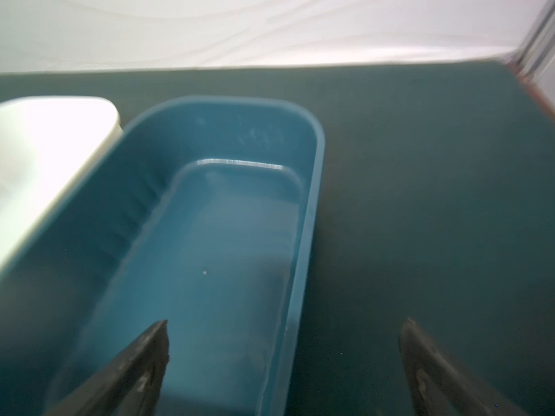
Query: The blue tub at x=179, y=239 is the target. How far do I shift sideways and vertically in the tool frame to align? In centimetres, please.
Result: Left by 8.9 cm; down by 3.1 cm
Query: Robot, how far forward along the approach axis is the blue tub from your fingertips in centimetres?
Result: 10.5 cm
